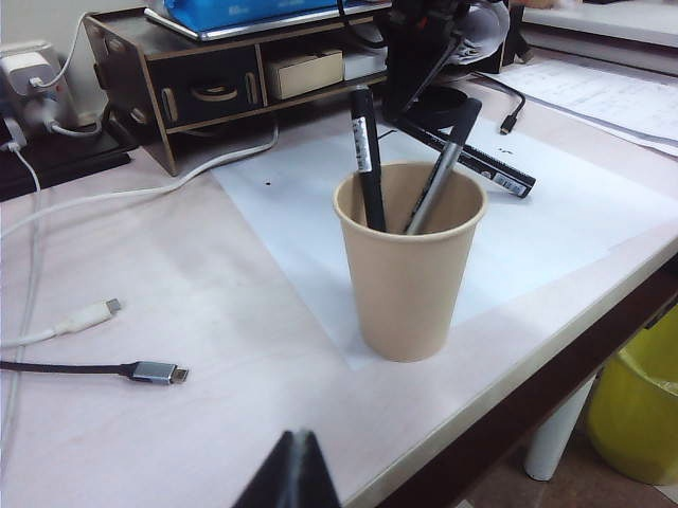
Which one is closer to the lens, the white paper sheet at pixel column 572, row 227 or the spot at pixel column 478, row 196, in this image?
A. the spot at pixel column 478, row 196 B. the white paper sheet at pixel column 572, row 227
A

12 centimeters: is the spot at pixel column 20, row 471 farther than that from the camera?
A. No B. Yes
B

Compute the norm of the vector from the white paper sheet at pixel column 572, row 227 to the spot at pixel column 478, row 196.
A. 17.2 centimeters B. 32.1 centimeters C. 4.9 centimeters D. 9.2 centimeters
A

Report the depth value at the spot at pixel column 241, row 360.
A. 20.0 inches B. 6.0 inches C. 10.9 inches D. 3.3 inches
C

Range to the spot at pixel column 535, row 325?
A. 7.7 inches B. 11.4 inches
B

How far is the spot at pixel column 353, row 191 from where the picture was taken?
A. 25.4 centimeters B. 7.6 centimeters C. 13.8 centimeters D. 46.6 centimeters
A

